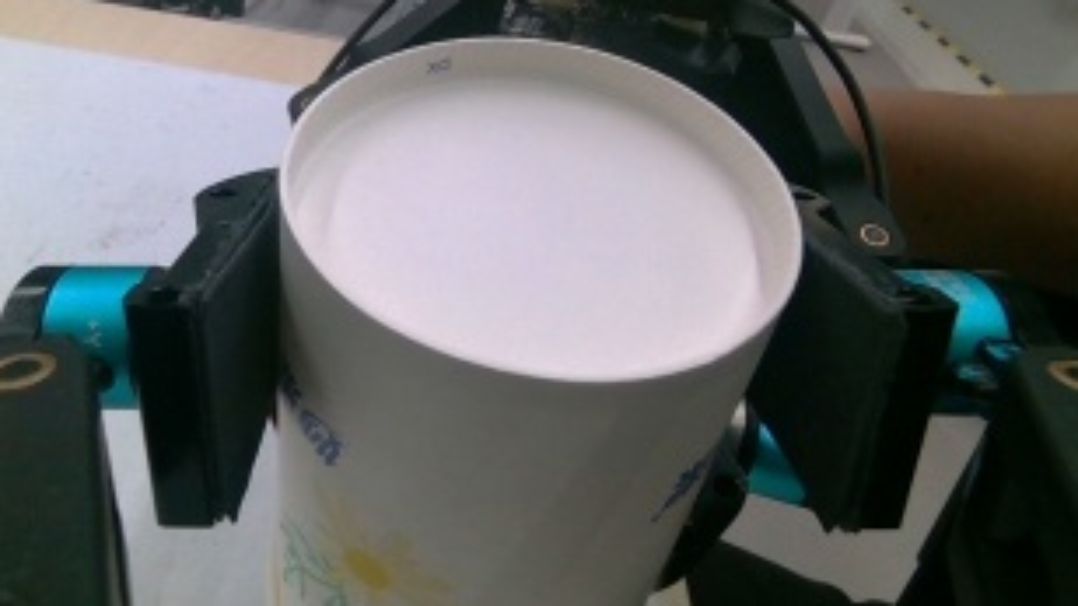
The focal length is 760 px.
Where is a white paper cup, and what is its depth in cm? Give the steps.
Location: (540, 239)
Edge pixels: (288, 335), (760, 346)
Span in the image = sqrt((760 - 288)^2 + (346 - 335)^2) = 472 px
Real span ≈ 4.9 cm
Depth = focal length * real span / span in the image = 760 * 4.9 / 472 = 7.9 cm
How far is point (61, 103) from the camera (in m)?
0.398
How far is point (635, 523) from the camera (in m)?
0.083
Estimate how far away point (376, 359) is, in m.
0.074
